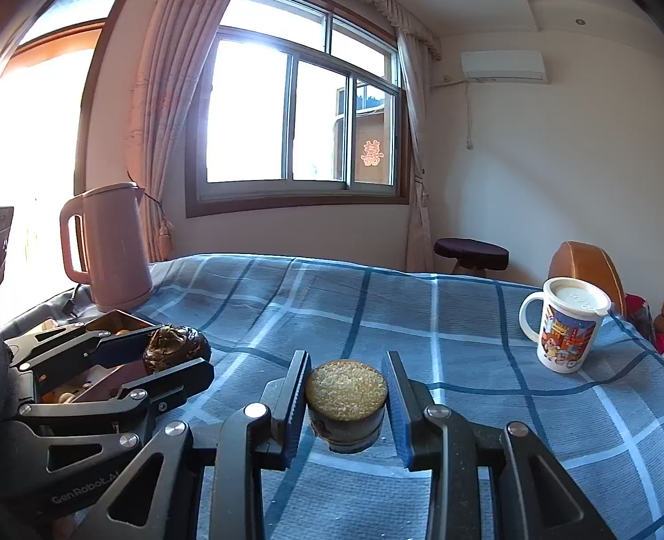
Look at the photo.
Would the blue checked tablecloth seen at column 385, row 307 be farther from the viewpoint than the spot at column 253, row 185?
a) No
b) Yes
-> a
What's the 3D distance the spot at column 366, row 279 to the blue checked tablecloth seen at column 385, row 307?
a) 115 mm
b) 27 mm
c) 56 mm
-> c
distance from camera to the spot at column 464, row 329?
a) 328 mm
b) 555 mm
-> a
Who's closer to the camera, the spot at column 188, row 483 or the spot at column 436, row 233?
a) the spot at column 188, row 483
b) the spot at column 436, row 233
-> a
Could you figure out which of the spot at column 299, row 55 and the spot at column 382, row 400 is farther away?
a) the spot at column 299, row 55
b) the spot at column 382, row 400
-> a
